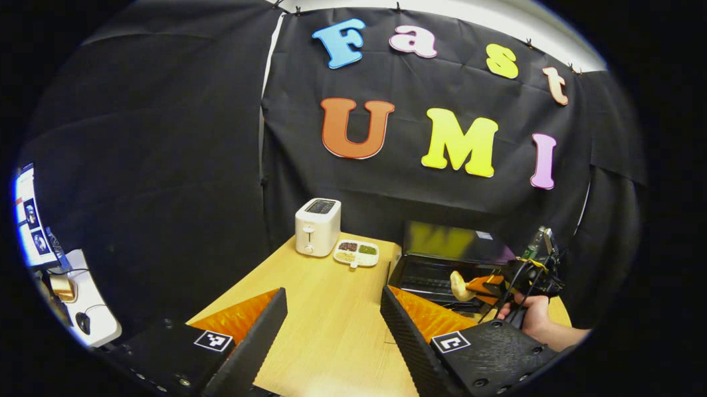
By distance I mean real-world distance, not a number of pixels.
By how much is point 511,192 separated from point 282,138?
110.9 centimetres

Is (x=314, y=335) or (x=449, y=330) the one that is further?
(x=314, y=335)

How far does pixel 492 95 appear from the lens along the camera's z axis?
2.451ft

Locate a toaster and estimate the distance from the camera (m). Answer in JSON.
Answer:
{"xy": [317, 226], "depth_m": 0.645}

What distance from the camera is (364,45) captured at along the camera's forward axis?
2.497ft

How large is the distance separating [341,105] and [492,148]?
2.425 feet

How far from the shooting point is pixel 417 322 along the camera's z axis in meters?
0.094

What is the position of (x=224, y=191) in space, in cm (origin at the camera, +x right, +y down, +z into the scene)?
(-50.8, -3.3, 72.7)

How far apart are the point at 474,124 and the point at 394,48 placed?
55.5 centimetres

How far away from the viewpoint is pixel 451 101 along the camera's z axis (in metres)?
0.803

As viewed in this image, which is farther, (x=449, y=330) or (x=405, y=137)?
(x=405, y=137)

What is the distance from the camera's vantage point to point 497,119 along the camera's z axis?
0.781m

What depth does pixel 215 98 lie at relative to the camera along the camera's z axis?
1.854ft

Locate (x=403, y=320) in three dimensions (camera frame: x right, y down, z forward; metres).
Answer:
(0.030, 0.078, 0.099)

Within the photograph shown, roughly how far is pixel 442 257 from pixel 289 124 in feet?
2.771

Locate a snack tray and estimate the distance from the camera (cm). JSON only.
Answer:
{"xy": [356, 253], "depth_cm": 73.4}

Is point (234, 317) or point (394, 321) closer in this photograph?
point (234, 317)

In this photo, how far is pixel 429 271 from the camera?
0.546 m

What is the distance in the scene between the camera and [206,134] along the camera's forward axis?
58.6 cm

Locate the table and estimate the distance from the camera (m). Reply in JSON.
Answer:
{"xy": [328, 329], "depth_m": 0.397}
